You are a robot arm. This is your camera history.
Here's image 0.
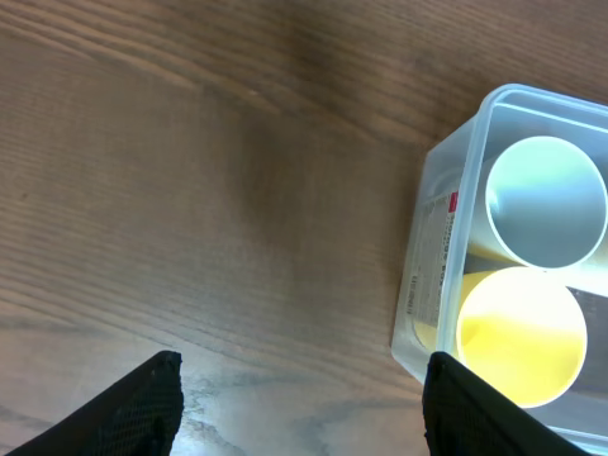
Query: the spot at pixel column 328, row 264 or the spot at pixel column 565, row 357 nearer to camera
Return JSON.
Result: {"value": "spot at pixel column 565, row 357"}
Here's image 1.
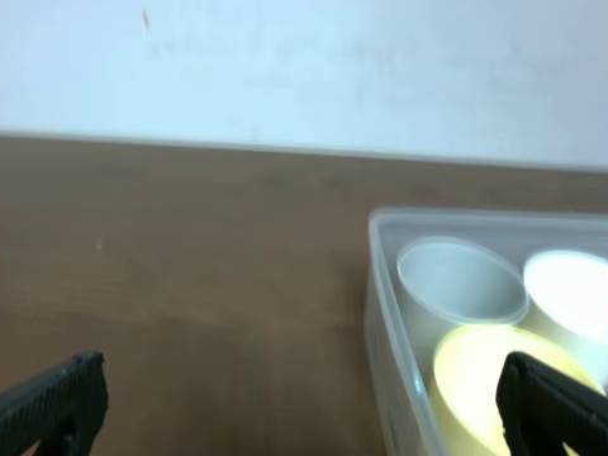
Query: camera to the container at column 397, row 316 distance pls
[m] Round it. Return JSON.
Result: {"value_m": 0.20}
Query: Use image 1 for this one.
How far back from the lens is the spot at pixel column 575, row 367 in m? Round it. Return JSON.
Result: {"value_m": 0.20}
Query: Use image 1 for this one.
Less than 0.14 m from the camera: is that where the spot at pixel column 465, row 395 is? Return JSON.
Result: {"value": false}
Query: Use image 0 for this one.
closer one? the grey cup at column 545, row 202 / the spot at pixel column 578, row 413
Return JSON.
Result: {"value": "grey cup at column 545, row 202"}
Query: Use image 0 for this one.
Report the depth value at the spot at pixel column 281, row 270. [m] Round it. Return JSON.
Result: {"value_m": 0.30}
